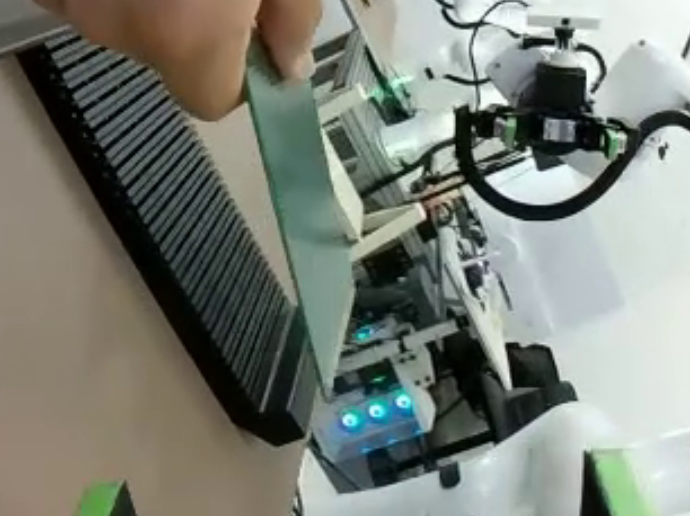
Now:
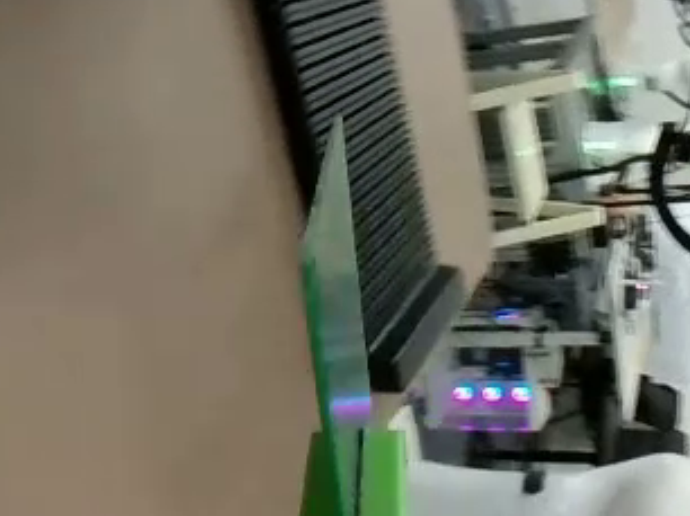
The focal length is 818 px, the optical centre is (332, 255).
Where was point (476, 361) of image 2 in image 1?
[351, 386]
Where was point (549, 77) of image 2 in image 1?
[334, 98]
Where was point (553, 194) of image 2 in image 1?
[371, 206]
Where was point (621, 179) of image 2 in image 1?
[429, 170]
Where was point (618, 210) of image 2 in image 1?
[437, 200]
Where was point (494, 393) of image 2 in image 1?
[379, 409]
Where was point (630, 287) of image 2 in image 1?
[471, 267]
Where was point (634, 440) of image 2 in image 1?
[523, 405]
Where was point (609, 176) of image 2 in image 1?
[418, 172]
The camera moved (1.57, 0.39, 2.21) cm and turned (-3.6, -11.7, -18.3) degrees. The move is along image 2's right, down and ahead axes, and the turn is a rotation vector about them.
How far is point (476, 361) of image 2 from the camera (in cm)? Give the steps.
Match in image 1: (351, 386)
Lens distortion: small
Without the rotation = (351, 386) rotated by (3.6, 11.7, 18.3) degrees = (483, 363)
Disparity in x = 483 - 476 = 7 px, too small to triangulate
Depth ≈ 298.1 cm
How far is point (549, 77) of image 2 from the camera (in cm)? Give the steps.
Match in image 1: (334, 98)
Lens distortion: too large to triangulate
Depth ≈ 195.7 cm
